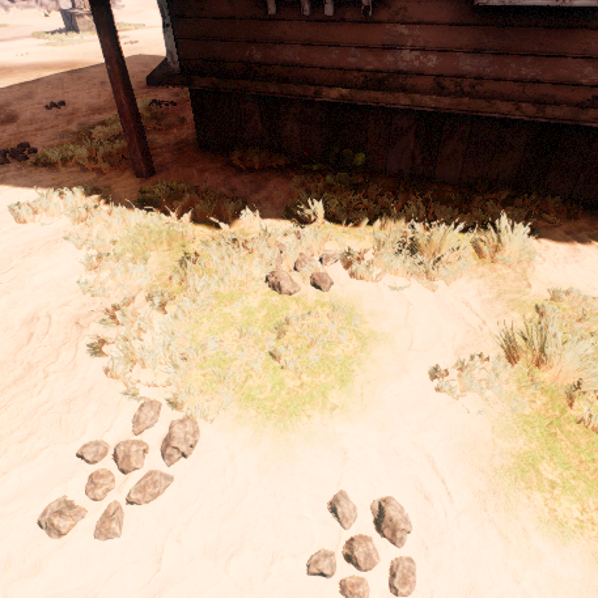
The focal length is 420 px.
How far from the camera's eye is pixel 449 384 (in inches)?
97.9

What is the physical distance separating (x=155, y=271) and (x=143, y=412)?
1576 mm

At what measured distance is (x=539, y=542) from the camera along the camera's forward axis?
1.83 m

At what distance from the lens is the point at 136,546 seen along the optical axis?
1901mm

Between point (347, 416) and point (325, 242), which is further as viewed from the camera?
point (325, 242)

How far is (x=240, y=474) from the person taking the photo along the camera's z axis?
2.13 meters

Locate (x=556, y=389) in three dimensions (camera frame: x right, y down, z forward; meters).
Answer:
(1.51, 0.53, 2.42)

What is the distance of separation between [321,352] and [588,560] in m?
1.69

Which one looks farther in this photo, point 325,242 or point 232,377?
point 325,242

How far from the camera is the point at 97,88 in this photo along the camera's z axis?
382 inches

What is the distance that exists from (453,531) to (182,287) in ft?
8.29

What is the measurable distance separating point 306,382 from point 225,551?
1.05 metres

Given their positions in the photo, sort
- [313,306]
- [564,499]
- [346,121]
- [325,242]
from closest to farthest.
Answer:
1. [564,499]
2. [313,306]
3. [325,242]
4. [346,121]

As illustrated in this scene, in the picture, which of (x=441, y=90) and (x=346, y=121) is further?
(x=346, y=121)

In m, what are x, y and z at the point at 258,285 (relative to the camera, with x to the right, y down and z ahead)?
(-0.32, -0.10, 3.33)

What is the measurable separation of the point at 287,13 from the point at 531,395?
440 centimetres

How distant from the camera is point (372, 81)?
14.9ft

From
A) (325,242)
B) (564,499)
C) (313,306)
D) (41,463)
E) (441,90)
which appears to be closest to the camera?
(564,499)

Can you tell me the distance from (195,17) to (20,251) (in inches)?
130

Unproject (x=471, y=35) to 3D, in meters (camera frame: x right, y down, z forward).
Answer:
(1.61, -2.45, 3.94)

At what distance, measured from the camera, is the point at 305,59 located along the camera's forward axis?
4.69 metres

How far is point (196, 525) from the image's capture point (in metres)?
1.93

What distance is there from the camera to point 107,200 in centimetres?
477
